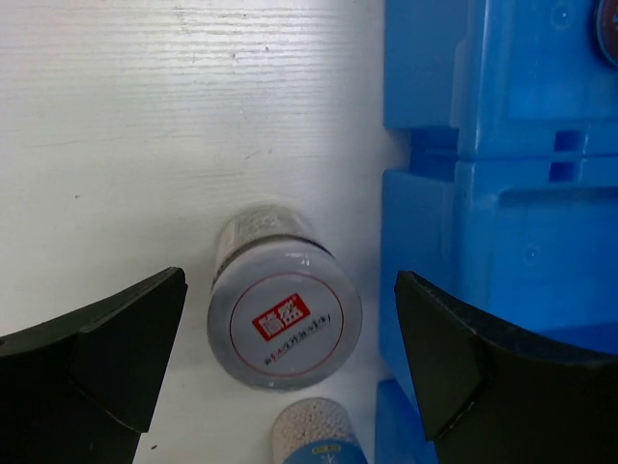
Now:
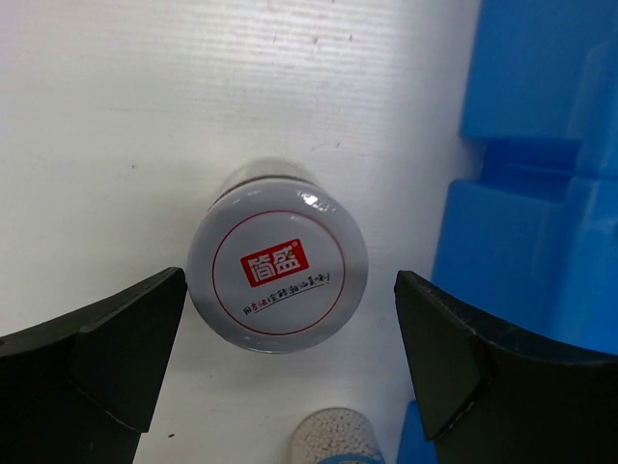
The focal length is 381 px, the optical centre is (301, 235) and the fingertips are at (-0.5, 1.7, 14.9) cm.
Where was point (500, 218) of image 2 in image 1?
[419, 203]
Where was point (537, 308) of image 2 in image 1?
[449, 283]
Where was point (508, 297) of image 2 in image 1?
[431, 275]
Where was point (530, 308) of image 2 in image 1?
[445, 284]
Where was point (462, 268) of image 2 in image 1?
[399, 253]
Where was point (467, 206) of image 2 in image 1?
[396, 193]
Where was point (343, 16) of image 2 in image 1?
[256, 30]
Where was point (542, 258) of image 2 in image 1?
[447, 238]
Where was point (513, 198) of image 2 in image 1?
[425, 183]
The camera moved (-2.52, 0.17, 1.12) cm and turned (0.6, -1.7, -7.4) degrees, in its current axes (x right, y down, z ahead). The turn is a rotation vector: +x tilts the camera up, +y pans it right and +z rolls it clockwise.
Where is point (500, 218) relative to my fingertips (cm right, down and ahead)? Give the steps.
In image 1: (419, 203)
Lens distortion: small
With the camera's turn undone = (419, 203) rotated by (-0.6, 1.7, 7.4) degrees = (434, 223)
Parallax in x = 434 - 500 = -66 px
Pixels from centre = 434 - 301 = 133 px
Depth = (focal length · move right - pixels from centre · move ahead) / parallax = (381 · (-2.52) - 133 · 1.12) / (-66) = (-960.12 - 148.96) / (-66) = -1109.08 / (-66) = 16.8 cm
Right of the camera = (x - centre x) · depth / focal length = (500 - 301) · 16.8 / 381 = 8.8 cm
Down from the camera = (y - centre y) · depth / focal length = (218 - 235) · 16.8 / 381 = -0.7 cm
From the fingertips = (right, down, depth) - fingertips = (8.8, -0.7, 16.8) - (-0.5, 1.7, 14.9) = (9.3, -2.4, 1.9) cm
If I closed now, would that point be between the fingertips? no
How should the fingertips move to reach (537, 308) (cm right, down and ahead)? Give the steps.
In image 1: (449, 283)
Lens distortion: small
With the camera's turn undone = (449, 283) rotated by (-0.6, 1.7, 7.4) degrees = (455, 307)
Parallax in x = 455 - 537 = -82 px
Pixels from centre = 455 - 301 = 154 px
Depth = (focal length · move right - pixels from centre · move ahead) / parallax = (381 · (-2.52) - 154 · 1.12) / (-82) = (-960.12 - 172.48) / (-82) = -1132.6 / (-82) = 13.8 cm
Right of the camera ≈ 8.7 cm
Down from the camera ≈ 2.7 cm
From the fingertips = (right, down, depth) - fingertips = (8.7, 2.7, 13.8) - (-0.5, 1.7, 14.9) = (9.2, 1.0, -1.1) cm
If I closed now, would that point be between the fingertips? no
